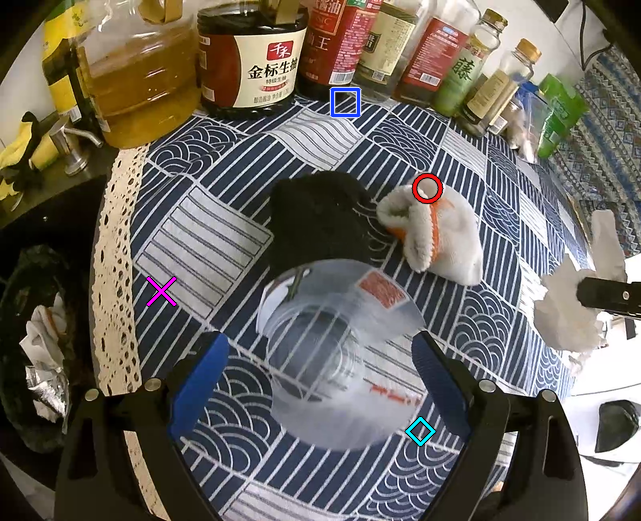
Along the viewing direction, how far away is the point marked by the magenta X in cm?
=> 13.5 centimeters
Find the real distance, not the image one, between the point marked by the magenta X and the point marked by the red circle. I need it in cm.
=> 19.1 centimeters
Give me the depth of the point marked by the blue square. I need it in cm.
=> 24.4 centimeters
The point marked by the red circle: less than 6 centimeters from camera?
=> no
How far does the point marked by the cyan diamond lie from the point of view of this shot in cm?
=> 13.6 centimeters
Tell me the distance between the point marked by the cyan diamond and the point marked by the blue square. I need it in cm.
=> 33.1 centimeters
